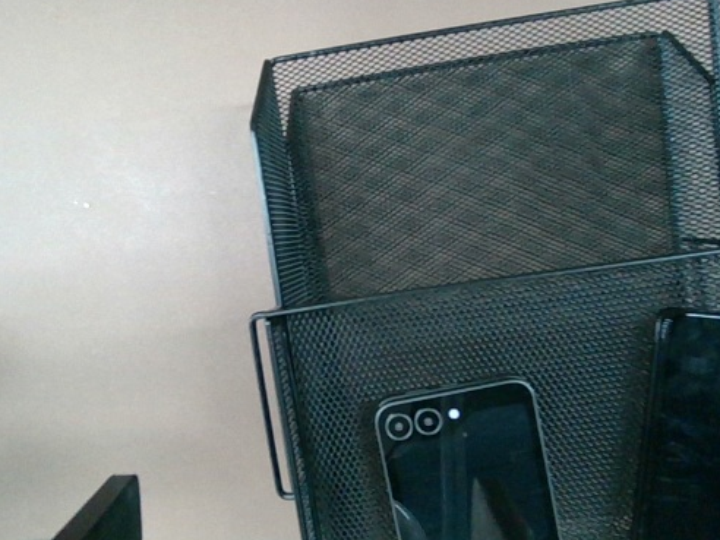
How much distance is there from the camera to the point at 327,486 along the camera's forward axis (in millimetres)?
271

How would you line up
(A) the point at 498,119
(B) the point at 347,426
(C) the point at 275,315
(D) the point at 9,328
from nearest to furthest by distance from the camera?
1. (C) the point at 275,315
2. (B) the point at 347,426
3. (A) the point at 498,119
4. (D) the point at 9,328

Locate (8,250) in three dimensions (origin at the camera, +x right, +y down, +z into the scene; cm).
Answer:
(-25.7, -1.4, 40.6)

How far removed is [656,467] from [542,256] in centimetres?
16.4

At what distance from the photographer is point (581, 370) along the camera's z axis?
0.256m

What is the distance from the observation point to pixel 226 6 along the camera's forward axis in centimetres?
39.0

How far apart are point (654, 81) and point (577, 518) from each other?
280mm

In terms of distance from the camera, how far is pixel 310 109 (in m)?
0.387

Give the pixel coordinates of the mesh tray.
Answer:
[315, 417]

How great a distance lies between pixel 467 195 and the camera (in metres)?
0.384

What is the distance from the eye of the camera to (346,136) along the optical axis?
0.387 metres

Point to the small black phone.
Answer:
(464, 473)

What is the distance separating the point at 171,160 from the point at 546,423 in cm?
29.6

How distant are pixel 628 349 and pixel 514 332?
5.2 centimetres

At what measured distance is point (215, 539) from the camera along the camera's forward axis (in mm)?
404

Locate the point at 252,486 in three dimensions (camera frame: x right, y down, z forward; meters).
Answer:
(-0.077, 0.156, 0.401)

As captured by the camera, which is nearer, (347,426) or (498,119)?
(347,426)

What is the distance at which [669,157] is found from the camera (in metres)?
0.375
